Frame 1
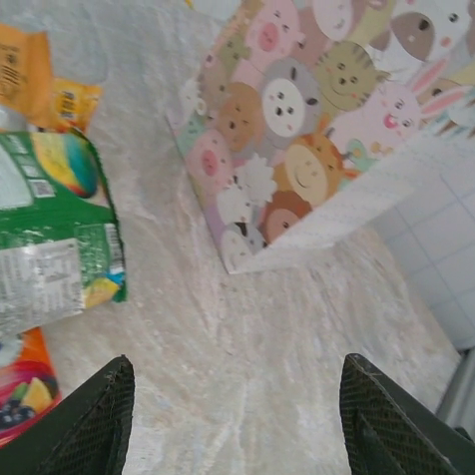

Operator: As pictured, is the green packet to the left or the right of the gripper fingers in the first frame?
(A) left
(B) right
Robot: A
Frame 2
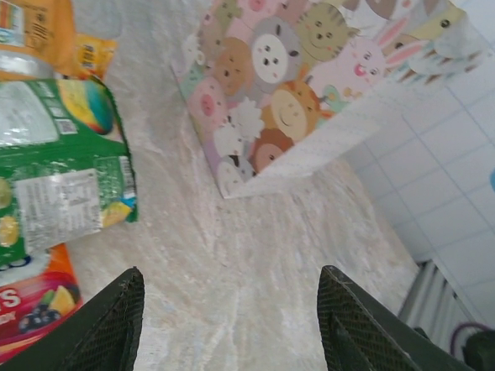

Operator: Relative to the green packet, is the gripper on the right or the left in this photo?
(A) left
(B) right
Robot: B
